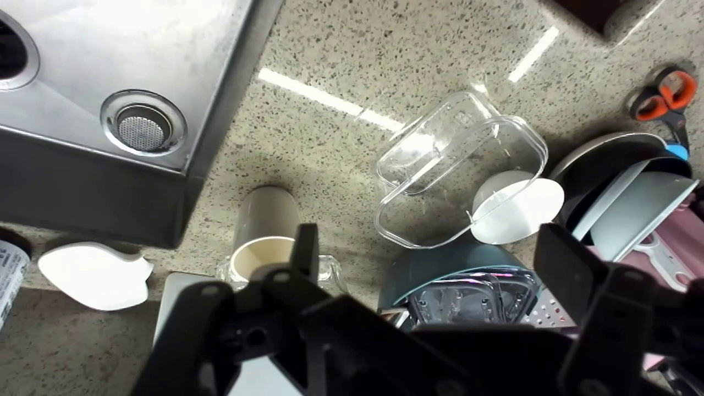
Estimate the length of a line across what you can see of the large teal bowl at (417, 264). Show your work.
Physical size ~ 18.3 cm
Edge pixels: (383, 282), (503, 247)
Apparent size = sqrt((503 - 383)**2 + (282 - 247)**2) = 125 px
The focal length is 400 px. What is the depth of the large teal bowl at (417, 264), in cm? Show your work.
Distance from the camera = focal length * physical size / apparent size = 400 * 18.3 / 125 = 58.6 cm
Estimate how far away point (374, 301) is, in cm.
73.1
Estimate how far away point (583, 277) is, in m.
0.128
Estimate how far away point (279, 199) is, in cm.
47.9
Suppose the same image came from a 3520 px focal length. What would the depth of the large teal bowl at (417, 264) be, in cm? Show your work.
Distance from the camera = focal length * physical size / apparent size = 3520 * 18.3 / 125 = 515.3 cm
